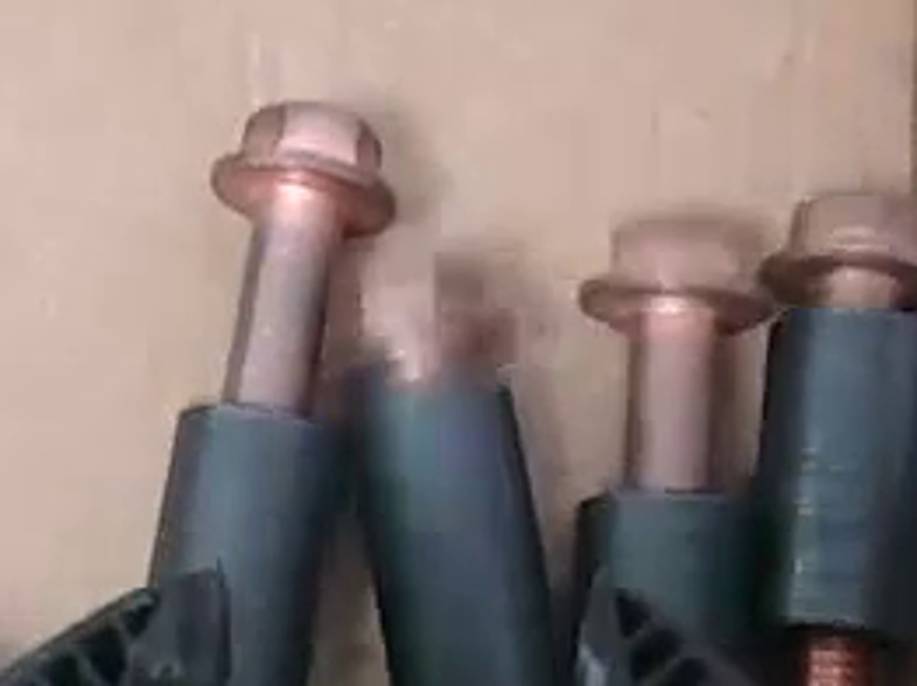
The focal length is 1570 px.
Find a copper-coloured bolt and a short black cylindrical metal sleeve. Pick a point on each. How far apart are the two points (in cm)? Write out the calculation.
Copper-coloured bolt: at (684, 292), depth ≈ 17.1 cm
Short black cylindrical metal sleeve: at (855, 379), depth ≈ 16.6 cm
Offset in the image plane ≈ 2.0 cm
Depth offset = 17.1 − 16.6 = 0.5 cm
Straight-line distance = √(offset in the image plane² + depth offset²) = √(2.0² + 0.5²) = 2.1 cm
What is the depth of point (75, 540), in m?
0.175
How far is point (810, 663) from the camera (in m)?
0.163
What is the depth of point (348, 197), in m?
0.172
